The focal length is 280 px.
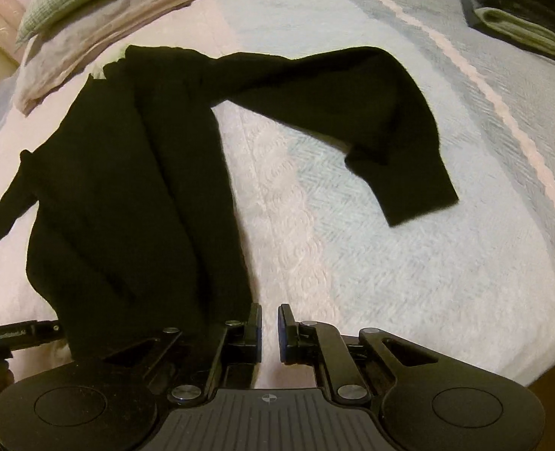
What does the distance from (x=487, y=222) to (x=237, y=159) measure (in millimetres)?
288

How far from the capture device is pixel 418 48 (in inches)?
12.91

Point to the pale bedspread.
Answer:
(383, 265)

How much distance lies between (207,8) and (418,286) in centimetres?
64.6

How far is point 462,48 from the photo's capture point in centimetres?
31.4

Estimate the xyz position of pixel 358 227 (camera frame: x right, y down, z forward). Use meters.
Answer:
(0.078, 0.001, 0.265)

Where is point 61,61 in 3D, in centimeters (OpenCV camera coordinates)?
(-50.7, -41.0, 44.2)

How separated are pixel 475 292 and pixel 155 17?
78.8cm

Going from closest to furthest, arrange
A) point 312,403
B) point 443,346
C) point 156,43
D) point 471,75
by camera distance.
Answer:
1. point 312,403
2. point 443,346
3. point 471,75
4. point 156,43

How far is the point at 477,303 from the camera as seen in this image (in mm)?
220

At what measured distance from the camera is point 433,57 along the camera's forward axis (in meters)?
0.318

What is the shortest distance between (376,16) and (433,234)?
1.263 feet

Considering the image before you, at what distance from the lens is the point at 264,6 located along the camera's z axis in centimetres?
42.3

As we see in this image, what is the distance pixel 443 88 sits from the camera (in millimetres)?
301

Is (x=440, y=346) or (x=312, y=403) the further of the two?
(x=440, y=346)

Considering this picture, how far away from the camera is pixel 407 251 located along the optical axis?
249 millimetres

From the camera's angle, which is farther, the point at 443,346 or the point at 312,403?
the point at 443,346

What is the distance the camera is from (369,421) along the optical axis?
46 mm

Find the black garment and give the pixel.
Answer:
(126, 194)
